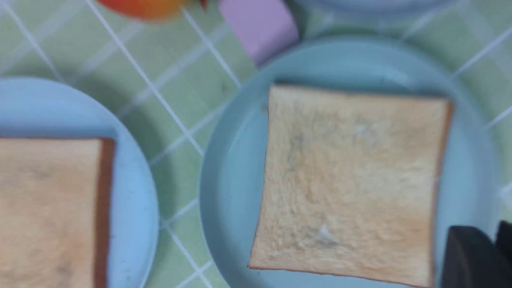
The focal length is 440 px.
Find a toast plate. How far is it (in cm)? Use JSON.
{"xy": [357, 64], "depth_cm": 29.2}
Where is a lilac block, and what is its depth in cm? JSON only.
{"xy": [255, 12], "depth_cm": 26.4}
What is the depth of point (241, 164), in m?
0.310
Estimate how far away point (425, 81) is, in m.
0.290
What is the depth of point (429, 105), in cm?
26.5
